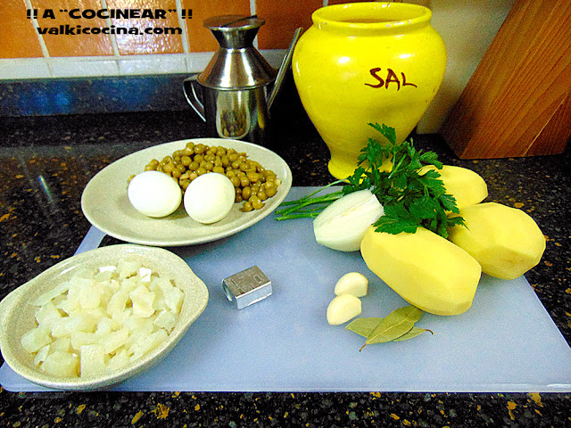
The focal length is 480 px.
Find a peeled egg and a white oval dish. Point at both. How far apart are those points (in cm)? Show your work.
Peeled egg: pixel (154, 193), depth ≈ 44.6 cm
White oval dish: pixel (177, 224), depth ≈ 45.9 cm
Difference in the image plane ≈ 3.4 cm
Depth difference = 45.9 − 44.6 = 1.3 cm
Distance = √(difference in the image plane² + depth difference²) = √(3.4² + 1.3²) = 3.6 cm
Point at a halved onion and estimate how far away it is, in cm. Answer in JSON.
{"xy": [347, 220], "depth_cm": 42.3}
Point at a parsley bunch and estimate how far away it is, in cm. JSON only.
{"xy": [392, 189], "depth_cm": 42.9}
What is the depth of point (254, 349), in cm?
36.4
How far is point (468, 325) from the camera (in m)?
0.375
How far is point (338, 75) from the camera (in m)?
0.457
